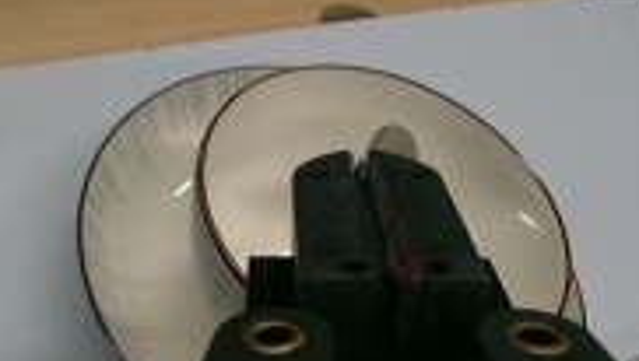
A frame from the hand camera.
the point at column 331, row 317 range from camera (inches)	3.2
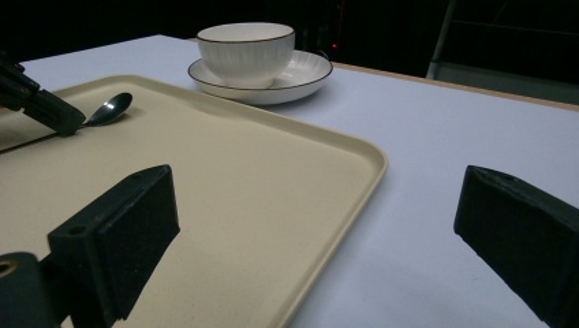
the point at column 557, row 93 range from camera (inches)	54.9
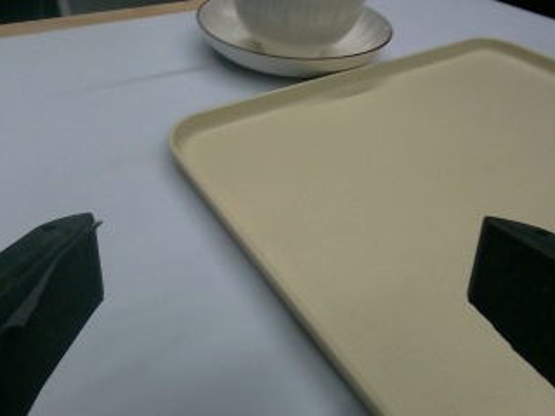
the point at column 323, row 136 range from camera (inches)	10.8
